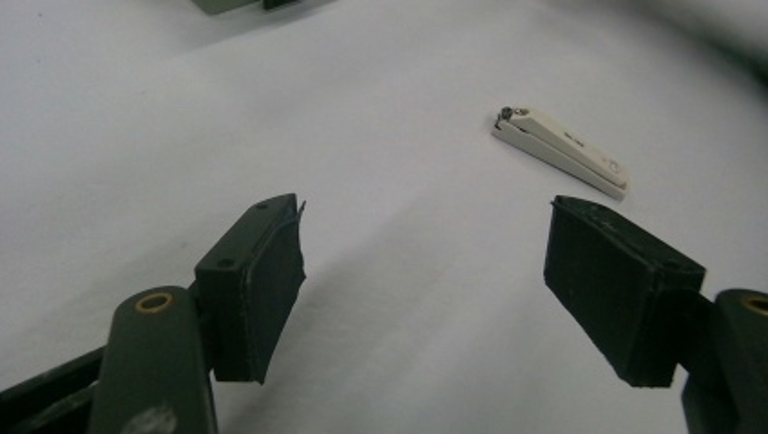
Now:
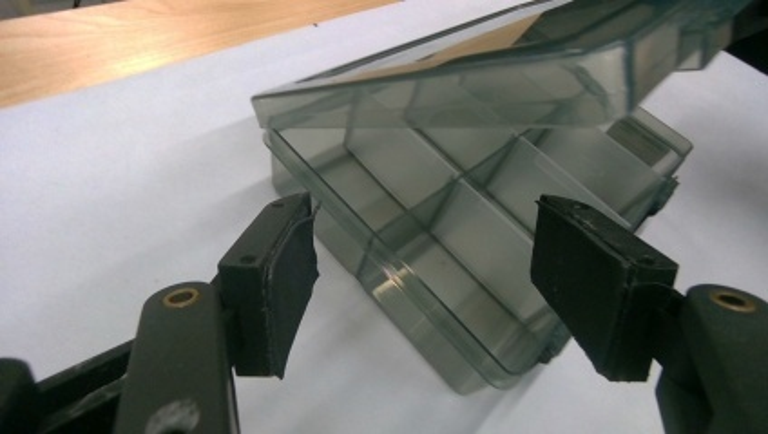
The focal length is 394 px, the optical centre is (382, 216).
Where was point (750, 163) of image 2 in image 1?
out of view
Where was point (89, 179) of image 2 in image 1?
out of view
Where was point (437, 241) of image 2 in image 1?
out of view
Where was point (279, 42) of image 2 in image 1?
out of view
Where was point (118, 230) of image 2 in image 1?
out of view
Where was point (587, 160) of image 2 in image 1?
out of view
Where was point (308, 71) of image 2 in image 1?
out of view
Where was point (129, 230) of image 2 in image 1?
out of view
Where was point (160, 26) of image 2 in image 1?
out of view
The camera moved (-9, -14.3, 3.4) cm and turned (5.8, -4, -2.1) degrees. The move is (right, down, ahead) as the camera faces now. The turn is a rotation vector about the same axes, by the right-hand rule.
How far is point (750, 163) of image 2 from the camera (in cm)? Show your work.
In image 1: out of view, so can't triangulate
Estimated depth ~ 30.2 cm
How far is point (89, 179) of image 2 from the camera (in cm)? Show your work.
In image 1: out of view, so can't triangulate
Estimated depth ~ 17.0 cm
